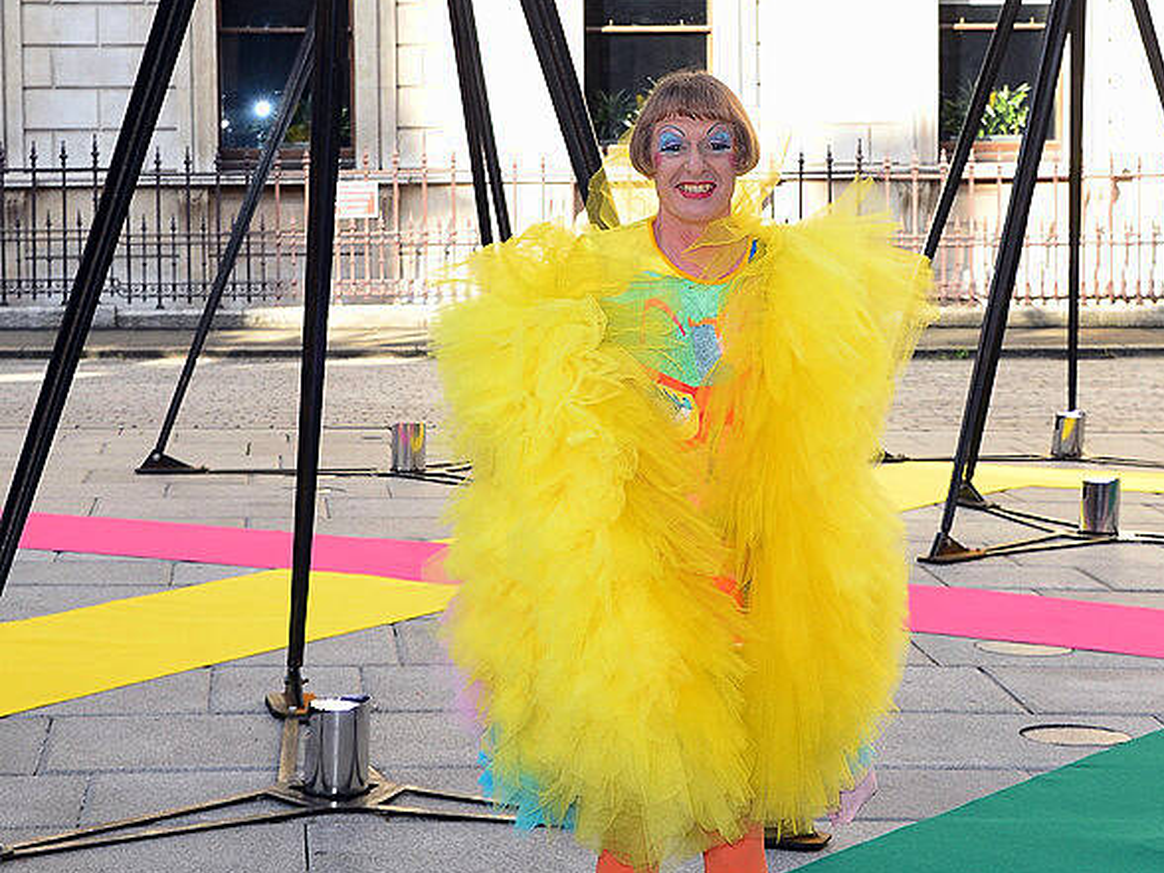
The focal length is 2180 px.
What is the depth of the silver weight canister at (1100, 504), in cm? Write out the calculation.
Edges: (1101, 477), (1099, 542)
Actual size: about 29.1 cm
Size in pixels = sqrt((1101 - 1099)^2 + (542 - 477)^2) = 65 px
Depth = focal length * actual size / size in pixels = 2180 * 29.1 / 65 = 976.0 cm
